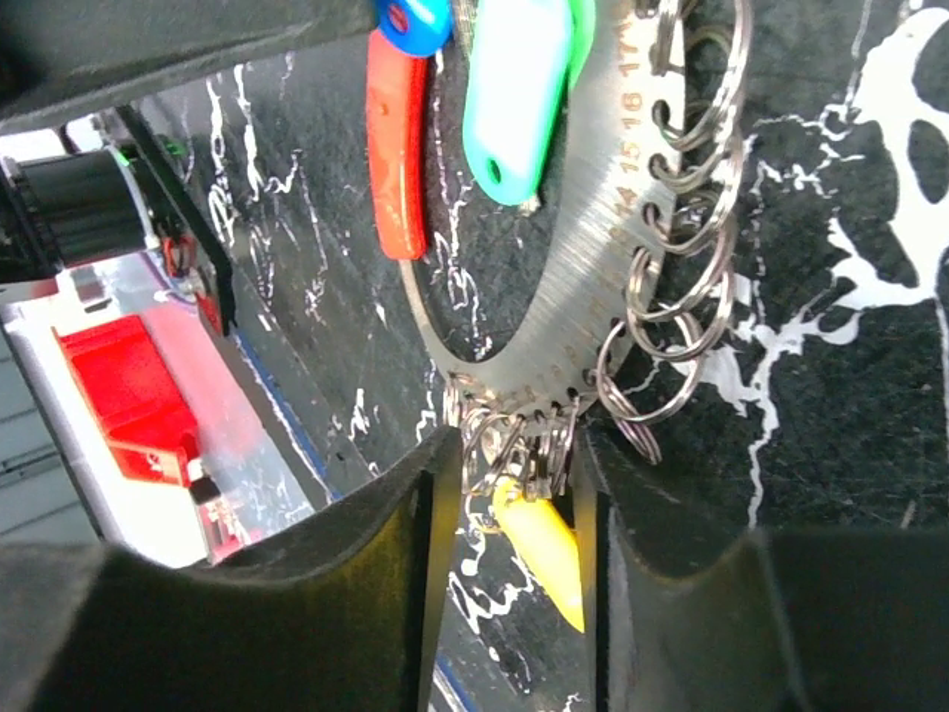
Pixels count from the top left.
Q1. What is the projected distance from the fingertips to the teal tag at (522, 43) along the approach direction? Give it in inches.
A1. 1.2

